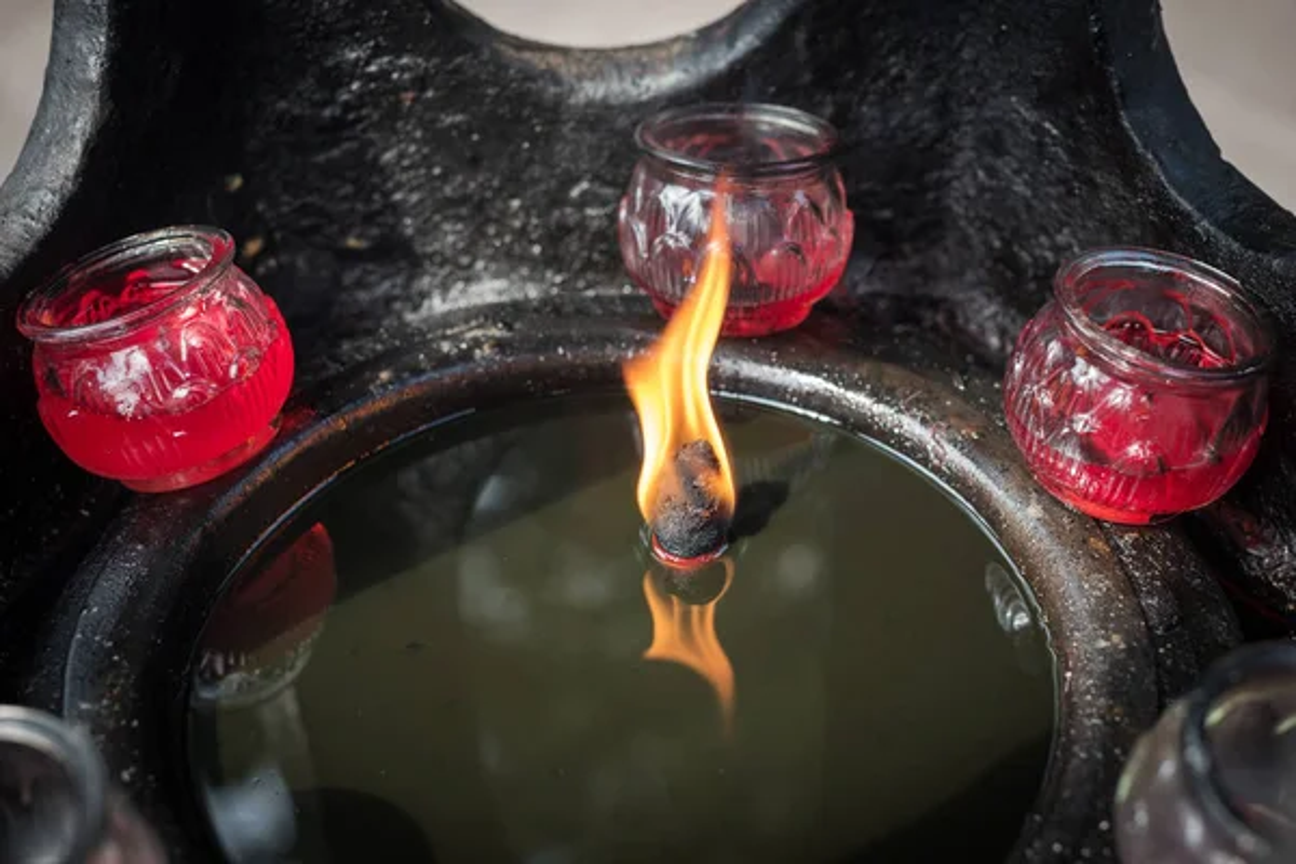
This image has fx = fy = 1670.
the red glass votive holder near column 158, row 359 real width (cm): 7
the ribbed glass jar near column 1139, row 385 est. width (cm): 7
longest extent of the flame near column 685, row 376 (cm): 9
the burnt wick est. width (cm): 2
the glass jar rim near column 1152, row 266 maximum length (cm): 6
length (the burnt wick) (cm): 3
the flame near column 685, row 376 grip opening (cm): 2
